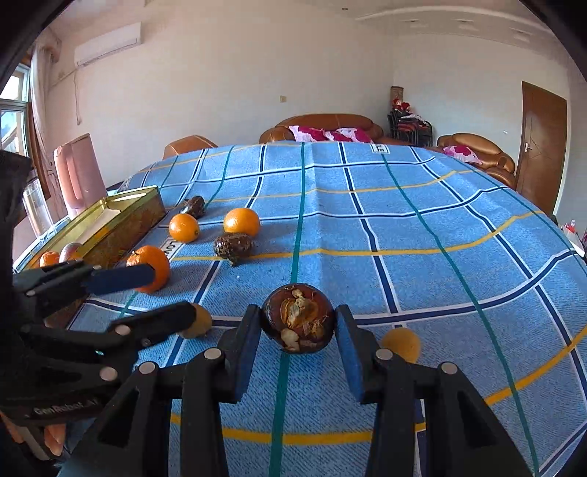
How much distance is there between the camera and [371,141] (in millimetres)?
2695

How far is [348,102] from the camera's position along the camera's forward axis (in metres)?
2.941

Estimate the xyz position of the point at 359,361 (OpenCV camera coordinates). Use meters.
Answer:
(0.023, 0.040, 0.073)

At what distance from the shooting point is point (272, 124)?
8.385 ft

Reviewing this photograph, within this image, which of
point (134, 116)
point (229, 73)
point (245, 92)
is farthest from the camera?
point (245, 92)

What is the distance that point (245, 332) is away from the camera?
0.304 feet

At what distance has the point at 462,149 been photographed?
90.23 inches

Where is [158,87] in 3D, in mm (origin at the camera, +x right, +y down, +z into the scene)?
(-1481, -1775, 1581)

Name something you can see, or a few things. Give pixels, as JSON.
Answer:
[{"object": "air conditioner", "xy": [108, 44]}, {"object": "curtained window", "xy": [15, 110]}]

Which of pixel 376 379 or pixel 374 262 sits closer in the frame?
pixel 376 379

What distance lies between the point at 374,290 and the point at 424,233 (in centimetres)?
11.4

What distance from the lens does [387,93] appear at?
324.3 centimetres

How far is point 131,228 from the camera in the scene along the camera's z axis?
10.16 inches

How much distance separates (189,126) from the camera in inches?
80.00

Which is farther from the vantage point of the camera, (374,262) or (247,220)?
(247,220)

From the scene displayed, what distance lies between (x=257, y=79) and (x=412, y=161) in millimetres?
2725

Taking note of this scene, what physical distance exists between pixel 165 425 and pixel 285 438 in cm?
6.2

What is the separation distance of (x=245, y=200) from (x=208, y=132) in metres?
2.452
